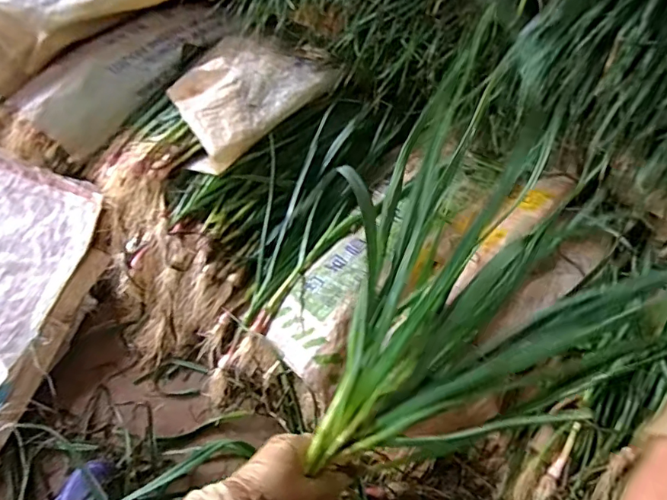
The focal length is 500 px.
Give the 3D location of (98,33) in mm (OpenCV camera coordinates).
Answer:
(-412, -380, 871)

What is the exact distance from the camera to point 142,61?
0.871m

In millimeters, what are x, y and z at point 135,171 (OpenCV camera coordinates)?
(-307, -121, 767)

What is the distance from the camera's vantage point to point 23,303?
2.453ft

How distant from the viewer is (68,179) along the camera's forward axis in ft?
2.668

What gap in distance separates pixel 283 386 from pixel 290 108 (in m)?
0.425

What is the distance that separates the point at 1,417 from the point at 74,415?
91 mm

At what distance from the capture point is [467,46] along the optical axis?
2.325 ft

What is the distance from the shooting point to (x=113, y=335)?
795 mm

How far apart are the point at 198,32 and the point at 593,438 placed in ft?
2.923

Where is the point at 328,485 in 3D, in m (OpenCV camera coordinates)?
(-0.004, 0.212, 0.445)

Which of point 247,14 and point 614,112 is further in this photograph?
point 247,14

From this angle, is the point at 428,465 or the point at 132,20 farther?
the point at 132,20

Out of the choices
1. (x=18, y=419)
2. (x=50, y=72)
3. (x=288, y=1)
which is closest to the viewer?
(x=18, y=419)

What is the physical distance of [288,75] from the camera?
0.809 m

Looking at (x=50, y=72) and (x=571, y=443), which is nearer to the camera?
(x=571, y=443)

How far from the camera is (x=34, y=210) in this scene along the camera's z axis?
79.6 cm

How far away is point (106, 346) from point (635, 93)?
2.685 ft

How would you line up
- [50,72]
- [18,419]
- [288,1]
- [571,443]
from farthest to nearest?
[50,72]
[288,1]
[18,419]
[571,443]

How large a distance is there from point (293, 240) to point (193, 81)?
1.040 feet

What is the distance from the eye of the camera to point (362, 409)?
1.414ft

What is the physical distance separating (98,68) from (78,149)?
0.142 meters

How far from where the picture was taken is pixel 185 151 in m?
0.781
